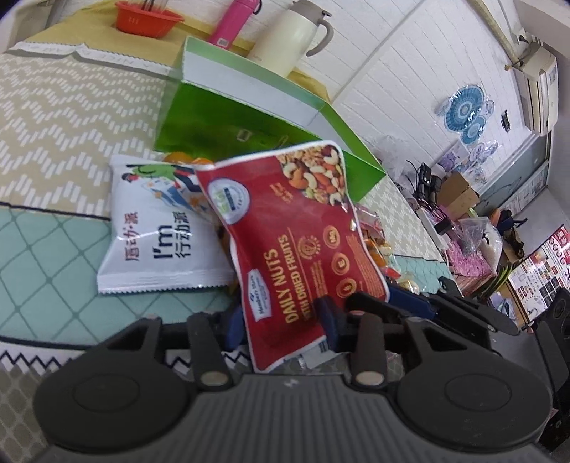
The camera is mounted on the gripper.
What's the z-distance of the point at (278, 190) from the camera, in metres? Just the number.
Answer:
0.160
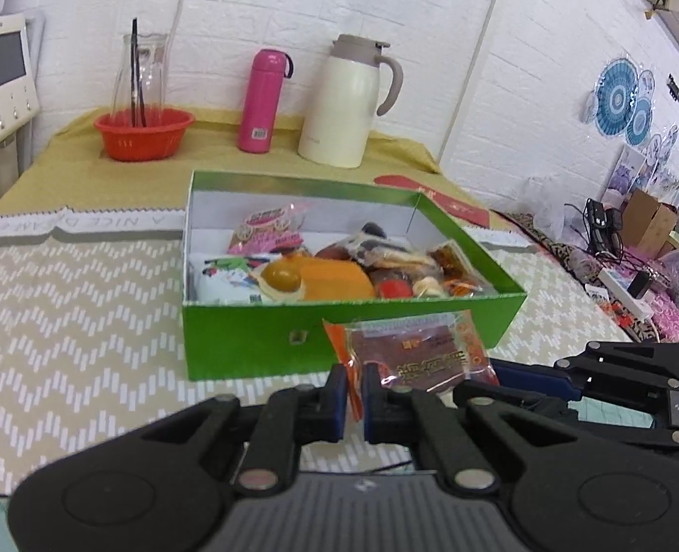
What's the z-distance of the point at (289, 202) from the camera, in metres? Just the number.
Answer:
0.401
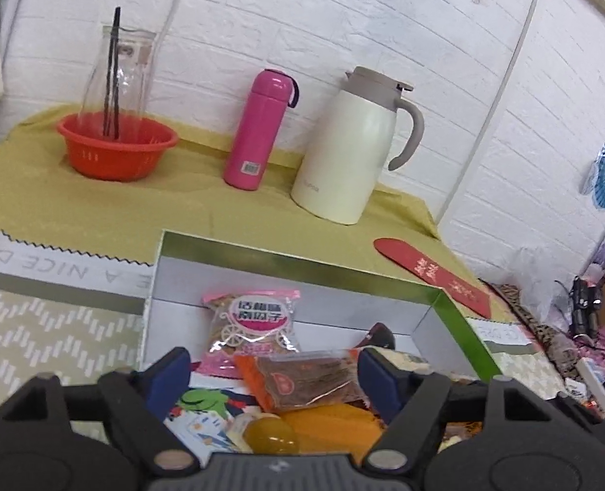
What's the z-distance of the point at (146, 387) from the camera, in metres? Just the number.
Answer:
0.094
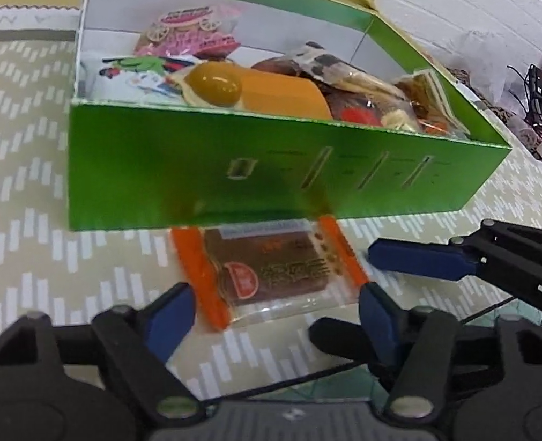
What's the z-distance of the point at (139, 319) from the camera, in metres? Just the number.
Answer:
0.107
